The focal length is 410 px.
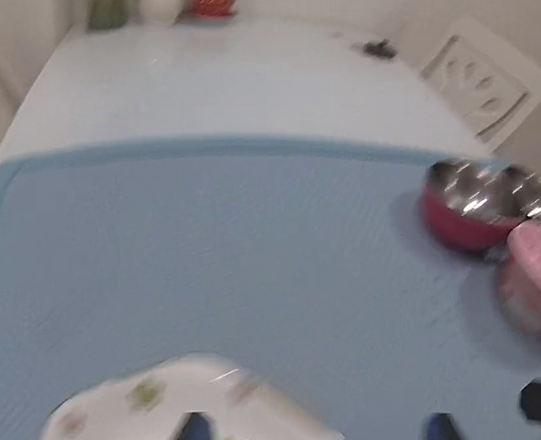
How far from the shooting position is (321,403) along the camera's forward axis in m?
0.244

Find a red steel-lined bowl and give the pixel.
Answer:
(470, 207)

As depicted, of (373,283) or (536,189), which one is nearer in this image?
(373,283)

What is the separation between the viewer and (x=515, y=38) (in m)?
0.966

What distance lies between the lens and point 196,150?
0.426 m

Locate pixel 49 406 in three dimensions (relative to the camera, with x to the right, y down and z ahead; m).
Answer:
(-0.149, 0.111, 0.213)

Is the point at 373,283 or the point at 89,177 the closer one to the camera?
the point at 373,283

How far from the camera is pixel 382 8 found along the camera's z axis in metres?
0.908

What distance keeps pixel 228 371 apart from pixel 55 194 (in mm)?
260

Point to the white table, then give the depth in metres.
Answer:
[220, 78], 0.591 metres

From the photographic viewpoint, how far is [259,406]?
0.664ft

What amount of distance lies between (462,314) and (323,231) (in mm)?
149

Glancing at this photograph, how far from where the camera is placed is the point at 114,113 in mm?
482

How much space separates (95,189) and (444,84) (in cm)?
78.0

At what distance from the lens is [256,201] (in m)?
0.381

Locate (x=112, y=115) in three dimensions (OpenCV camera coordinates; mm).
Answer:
(-201, -141, 476)

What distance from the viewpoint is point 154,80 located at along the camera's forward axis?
0.566 metres

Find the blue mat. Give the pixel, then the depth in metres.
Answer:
[254, 270], 0.320 metres

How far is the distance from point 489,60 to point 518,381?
704 mm

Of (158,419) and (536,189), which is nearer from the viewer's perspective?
(158,419)
